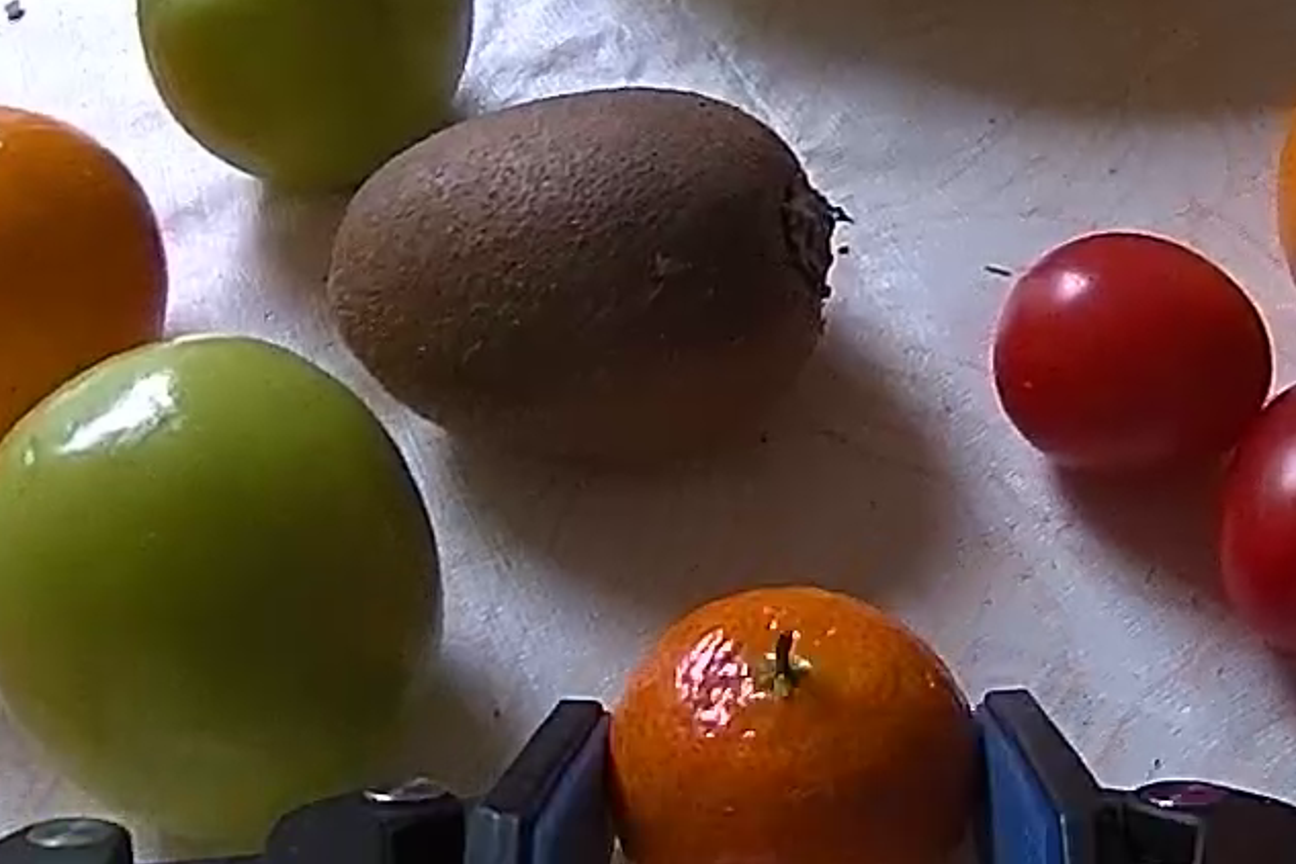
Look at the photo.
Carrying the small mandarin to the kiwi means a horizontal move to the left in the frame.
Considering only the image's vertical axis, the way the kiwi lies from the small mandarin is up.
